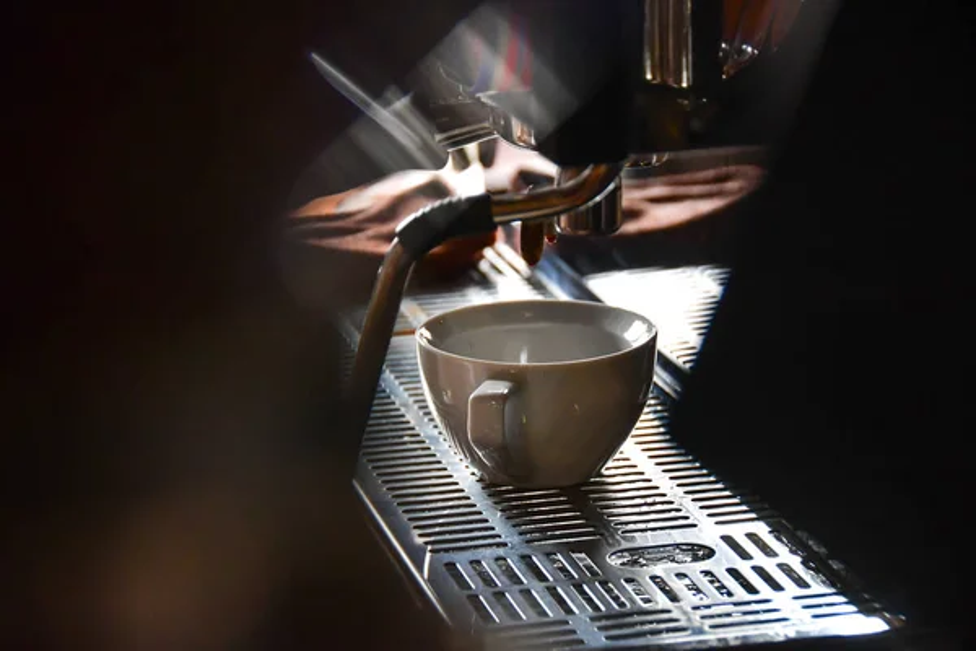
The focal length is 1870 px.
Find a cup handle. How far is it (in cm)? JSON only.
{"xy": [493, 423], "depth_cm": 71.5}
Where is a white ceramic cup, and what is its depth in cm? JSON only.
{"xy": [537, 386], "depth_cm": 71.2}
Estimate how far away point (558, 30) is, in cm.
65.6
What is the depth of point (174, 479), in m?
0.72
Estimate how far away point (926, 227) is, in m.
0.78
